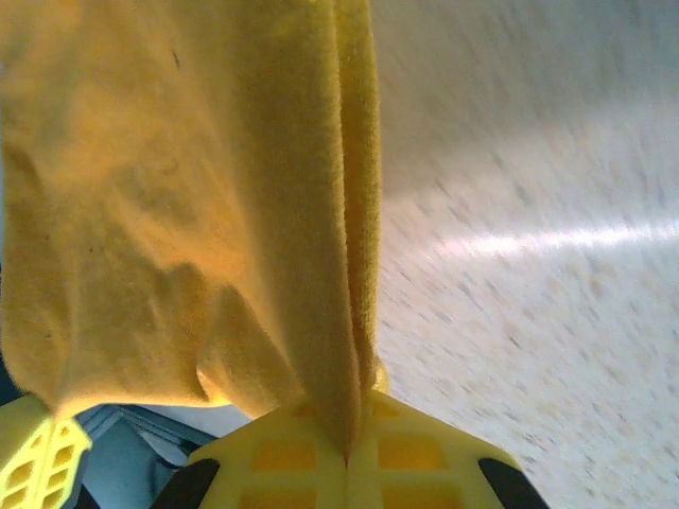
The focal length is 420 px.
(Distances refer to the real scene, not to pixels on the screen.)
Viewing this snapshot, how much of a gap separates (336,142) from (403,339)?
110 millimetres

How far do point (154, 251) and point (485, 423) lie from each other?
16.4cm

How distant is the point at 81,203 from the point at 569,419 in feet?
0.736

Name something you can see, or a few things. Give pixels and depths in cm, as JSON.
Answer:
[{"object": "cloth", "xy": [159, 191], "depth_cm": 16.6}]

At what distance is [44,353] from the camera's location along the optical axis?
0.194 m

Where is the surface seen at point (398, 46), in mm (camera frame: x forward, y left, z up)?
(110, -15, 57)

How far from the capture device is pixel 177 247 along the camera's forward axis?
17.0 centimetres

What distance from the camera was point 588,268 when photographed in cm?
11.9

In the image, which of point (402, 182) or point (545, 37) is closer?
point (545, 37)

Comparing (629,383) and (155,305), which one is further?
(155,305)

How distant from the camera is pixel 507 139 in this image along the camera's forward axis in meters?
0.110

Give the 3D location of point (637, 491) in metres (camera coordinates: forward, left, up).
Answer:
(0.159, -0.115, -0.090)

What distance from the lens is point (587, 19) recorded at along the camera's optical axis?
0.286 ft

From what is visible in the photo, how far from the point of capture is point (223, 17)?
0.372 feet

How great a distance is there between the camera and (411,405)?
209 millimetres

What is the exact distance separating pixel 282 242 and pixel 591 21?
0.084 meters

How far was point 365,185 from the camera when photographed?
4.02 inches

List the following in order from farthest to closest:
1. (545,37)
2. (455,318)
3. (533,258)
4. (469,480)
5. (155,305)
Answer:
(155,305)
(455,318)
(533,258)
(545,37)
(469,480)
